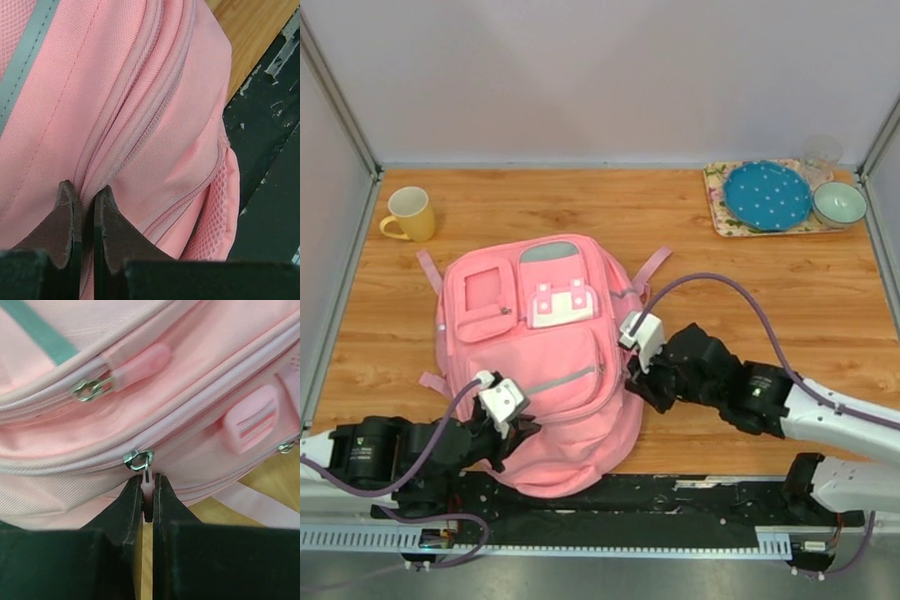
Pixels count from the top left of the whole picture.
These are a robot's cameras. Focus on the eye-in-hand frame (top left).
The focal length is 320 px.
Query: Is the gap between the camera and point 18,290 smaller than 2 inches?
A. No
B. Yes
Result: B
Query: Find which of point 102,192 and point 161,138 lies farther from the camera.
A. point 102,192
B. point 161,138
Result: B
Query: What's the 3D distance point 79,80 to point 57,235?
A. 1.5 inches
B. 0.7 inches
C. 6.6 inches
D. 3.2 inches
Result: D
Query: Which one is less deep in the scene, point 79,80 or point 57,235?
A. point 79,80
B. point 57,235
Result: B
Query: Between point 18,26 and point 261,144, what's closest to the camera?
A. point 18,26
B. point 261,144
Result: A
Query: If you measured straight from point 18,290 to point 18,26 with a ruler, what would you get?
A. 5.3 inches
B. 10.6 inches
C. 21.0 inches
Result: A
